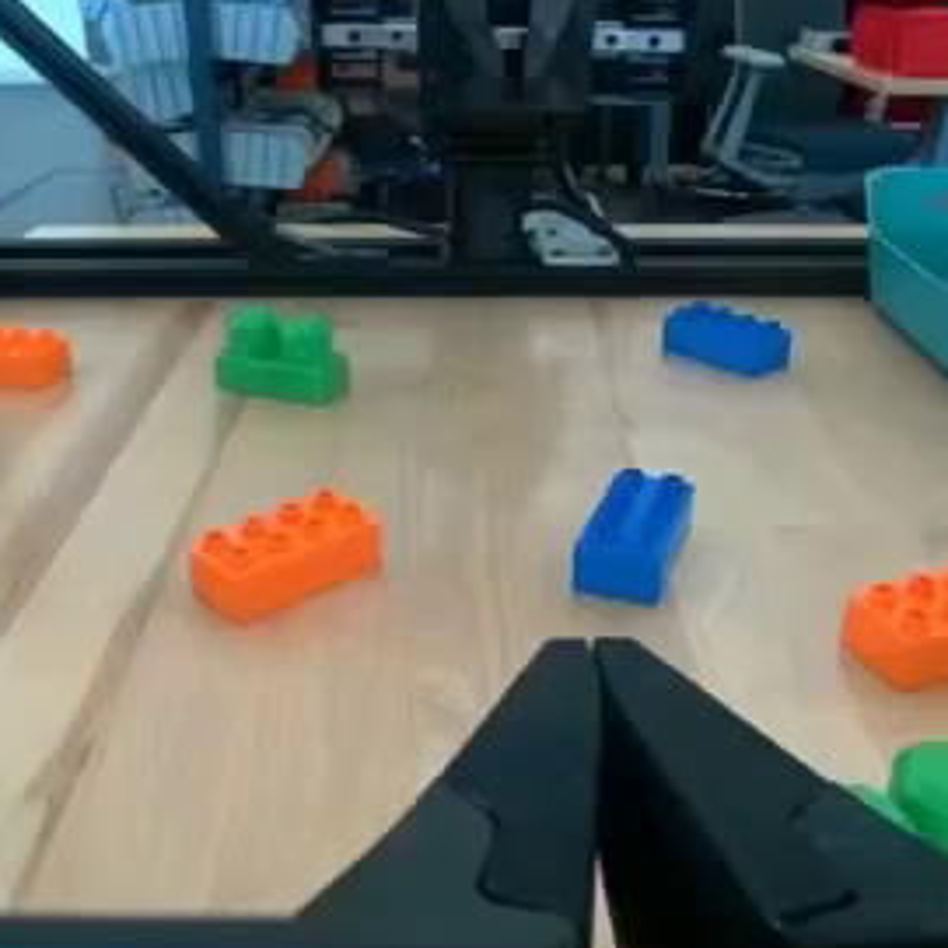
[request] Packing a shelf left to right in the order shown in the photo, does the blue studded plastic brick seen at 638,522 go in before or after the green block seen at 281,362?
[reply] After.
[request] In a mirror-image copy of this picture, where would the blue studded plastic brick seen at 638,522 be relative to the green block seen at 281,362: right or left?
[reply] Left.
